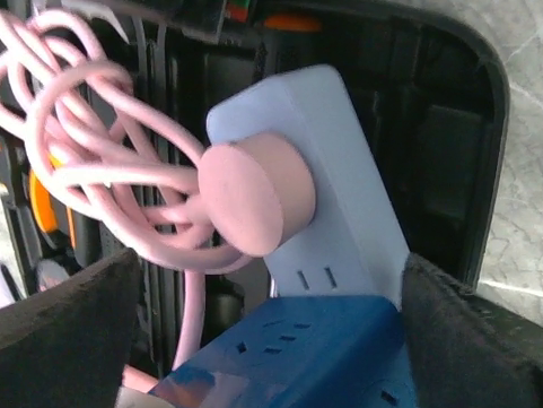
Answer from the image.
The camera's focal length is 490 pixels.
is the spot at 2,172 behind the spot at 262,87 depth-wise
=> Yes.
Please tell me the depth of the spot at 191,71 as seen from the camera. In inches, please.
=> 8.5 inches.
Answer this for the image: the spot at 277,312 closer to the camera than the spot at 358,336?
=> No.
What's the z-distance of the spot at 360,261 from the camera in inches?
=> 5.7 inches.
please estimate depth for the spot at 341,258
In inches, please.
=> 5.9 inches.
